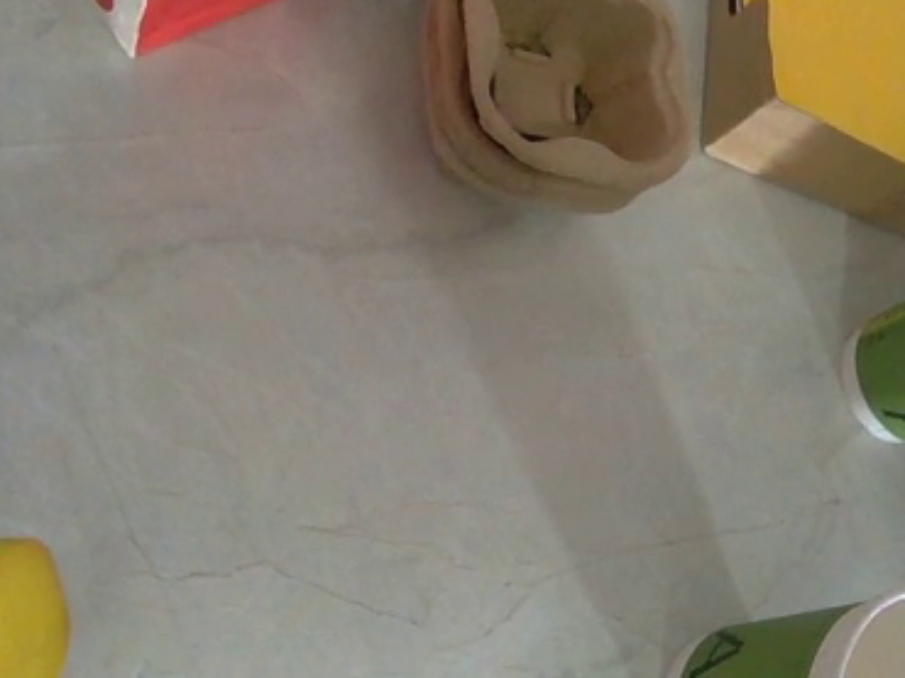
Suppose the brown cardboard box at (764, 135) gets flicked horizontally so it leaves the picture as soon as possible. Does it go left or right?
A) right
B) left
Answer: A) right
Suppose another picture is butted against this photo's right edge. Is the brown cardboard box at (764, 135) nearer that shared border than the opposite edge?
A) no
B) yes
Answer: B) yes
